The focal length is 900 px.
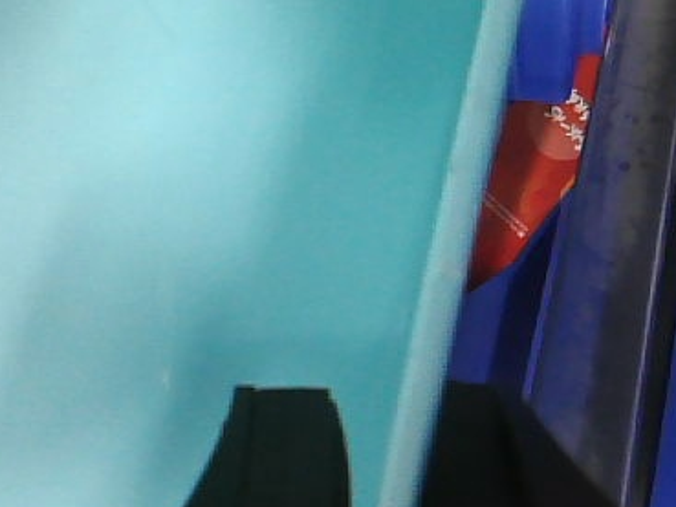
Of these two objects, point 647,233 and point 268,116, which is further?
point 647,233

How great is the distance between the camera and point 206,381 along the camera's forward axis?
202 millimetres

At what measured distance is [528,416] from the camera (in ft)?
0.34

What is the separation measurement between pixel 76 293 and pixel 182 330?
0.03 meters

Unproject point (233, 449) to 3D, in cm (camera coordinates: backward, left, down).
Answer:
(-10.0, 1.1, 2.1)

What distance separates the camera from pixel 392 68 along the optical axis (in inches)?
8.30

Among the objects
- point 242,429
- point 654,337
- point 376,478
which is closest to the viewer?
point 242,429

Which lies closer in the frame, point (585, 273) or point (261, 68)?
point (261, 68)

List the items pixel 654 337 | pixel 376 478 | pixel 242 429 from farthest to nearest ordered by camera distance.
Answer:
pixel 654 337 → pixel 376 478 → pixel 242 429

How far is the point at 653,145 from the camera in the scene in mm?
362

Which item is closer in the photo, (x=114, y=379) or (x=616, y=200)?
(x=114, y=379)

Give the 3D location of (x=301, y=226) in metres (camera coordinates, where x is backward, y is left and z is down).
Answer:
(-0.206, 0.008, -0.006)

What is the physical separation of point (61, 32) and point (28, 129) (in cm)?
2.5

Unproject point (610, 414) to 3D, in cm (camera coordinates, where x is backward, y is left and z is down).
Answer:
(-30.2, -9.0, 5.3)

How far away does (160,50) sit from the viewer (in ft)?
0.72

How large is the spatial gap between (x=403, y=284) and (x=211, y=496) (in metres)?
0.11

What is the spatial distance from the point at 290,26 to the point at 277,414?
13.2 cm

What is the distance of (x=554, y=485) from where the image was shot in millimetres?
88

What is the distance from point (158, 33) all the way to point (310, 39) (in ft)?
0.12

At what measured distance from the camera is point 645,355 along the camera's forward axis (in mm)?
312

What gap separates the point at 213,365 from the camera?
203 millimetres

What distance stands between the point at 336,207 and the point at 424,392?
0.346 ft

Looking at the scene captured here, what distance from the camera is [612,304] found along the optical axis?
12.75 inches
